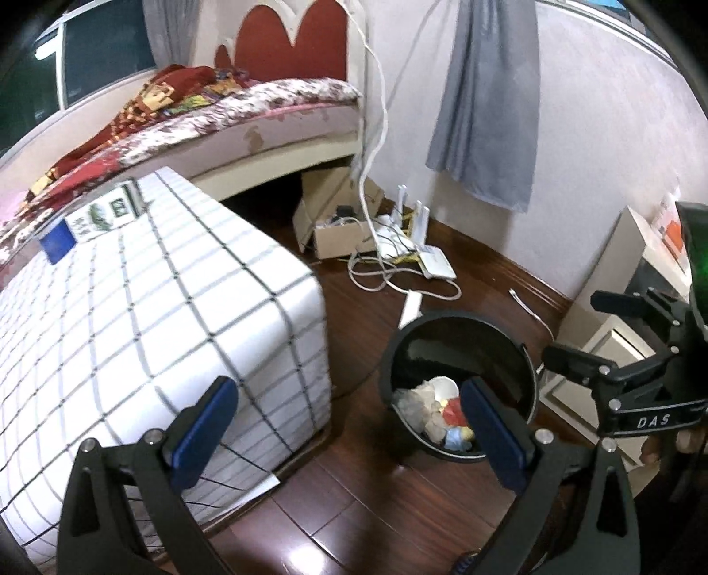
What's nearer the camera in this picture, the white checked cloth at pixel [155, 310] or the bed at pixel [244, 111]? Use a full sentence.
The nearer to the camera, of the white checked cloth at pixel [155, 310] and the bed at pixel [244, 111], is the white checked cloth.
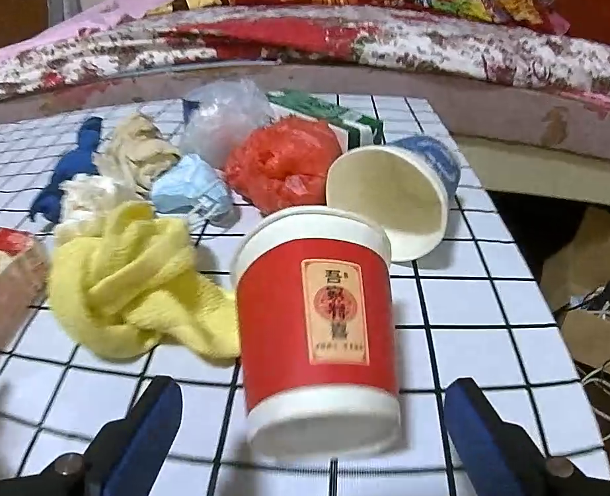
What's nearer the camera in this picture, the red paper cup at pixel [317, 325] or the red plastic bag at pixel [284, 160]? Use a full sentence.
The nearer to the camera, of the red paper cup at pixel [317, 325] and the red plastic bag at pixel [284, 160], is the red paper cup.
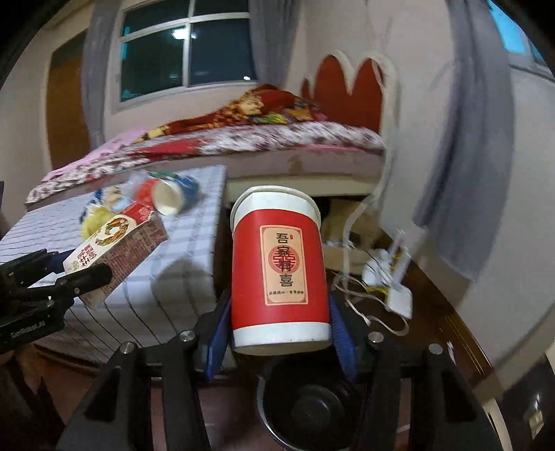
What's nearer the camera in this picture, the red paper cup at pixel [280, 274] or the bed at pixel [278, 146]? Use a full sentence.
The nearer to the camera, of the red paper cup at pixel [280, 274] and the bed at pixel [278, 146], is the red paper cup.
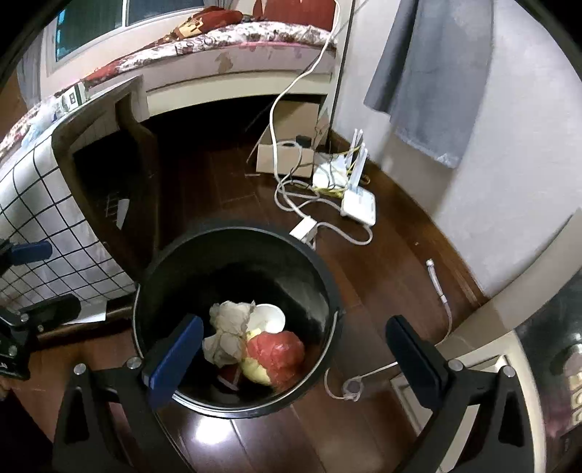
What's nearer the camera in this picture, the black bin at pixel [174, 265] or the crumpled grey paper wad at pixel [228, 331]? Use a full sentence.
The nearer to the camera, of the black bin at pixel [174, 265] and the crumpled grey paper wad at pixel [228, 331], is the black bin.
